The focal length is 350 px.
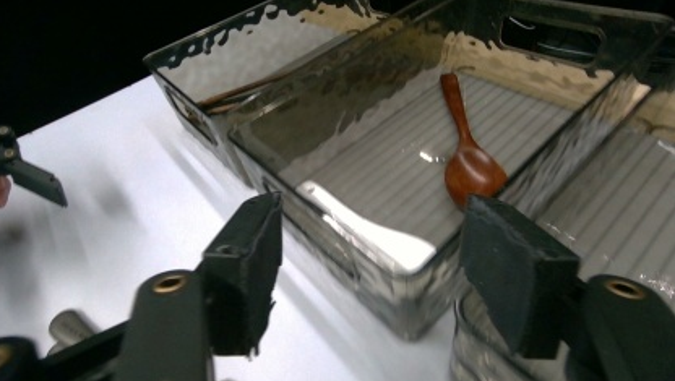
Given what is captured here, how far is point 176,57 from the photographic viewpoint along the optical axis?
0.34 m

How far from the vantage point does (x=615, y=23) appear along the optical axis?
247 mm

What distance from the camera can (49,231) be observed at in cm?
30.6

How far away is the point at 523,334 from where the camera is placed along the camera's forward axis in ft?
0.24

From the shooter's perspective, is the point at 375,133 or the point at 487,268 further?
the point at 375,133

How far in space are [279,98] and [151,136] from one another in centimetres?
20.4

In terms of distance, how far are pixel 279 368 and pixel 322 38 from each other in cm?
38.5

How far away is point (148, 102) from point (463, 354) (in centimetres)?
44.0

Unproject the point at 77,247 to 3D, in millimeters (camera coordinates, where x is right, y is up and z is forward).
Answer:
(-214, -47, 287)

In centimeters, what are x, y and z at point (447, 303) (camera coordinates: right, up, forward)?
(5.9, -6.2, 19.1)

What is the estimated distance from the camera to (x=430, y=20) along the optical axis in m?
0.30

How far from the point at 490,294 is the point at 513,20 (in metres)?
0.30

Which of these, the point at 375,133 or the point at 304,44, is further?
the point at 304,44

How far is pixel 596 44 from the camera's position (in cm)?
26.4

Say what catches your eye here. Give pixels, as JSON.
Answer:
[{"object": "clear bins", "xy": [383, 240]}]

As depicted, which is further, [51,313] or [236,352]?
[51,313]

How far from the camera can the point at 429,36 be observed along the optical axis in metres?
0.31

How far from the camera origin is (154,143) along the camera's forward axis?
1.209 feet
